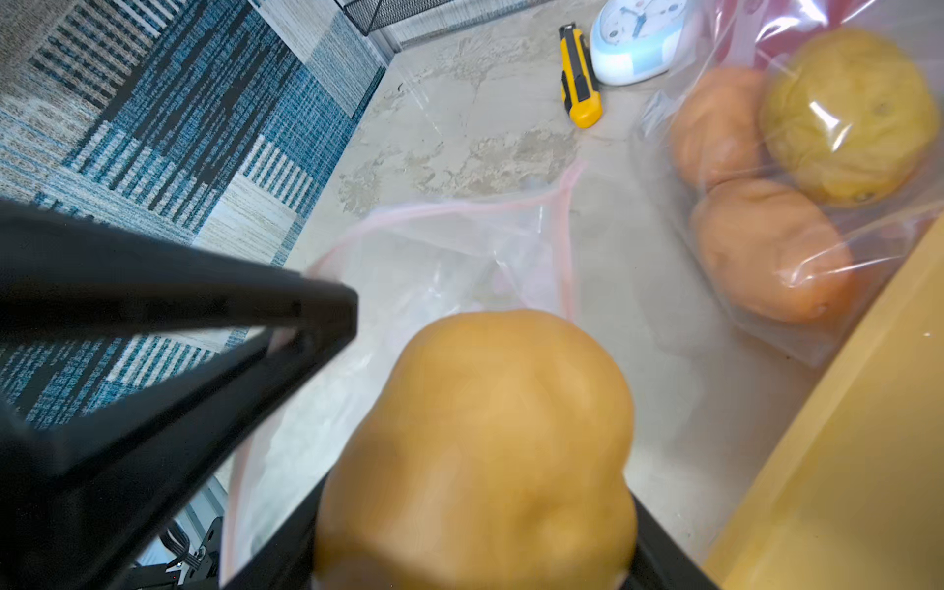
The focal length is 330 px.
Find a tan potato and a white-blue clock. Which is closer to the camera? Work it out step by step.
Tan potato: at (775, 254), depth ≈ 17.4 cm
White-blue clock: at (637, 27), depth ≈ 32.4 cm
Comparison: 17.4 < 32.4
Closer to the camera: tan potato
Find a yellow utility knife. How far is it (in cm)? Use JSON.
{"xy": [578, 80], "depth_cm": 35.3}
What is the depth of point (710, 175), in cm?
22.8
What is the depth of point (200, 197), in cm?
48.9
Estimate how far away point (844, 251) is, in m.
0.162
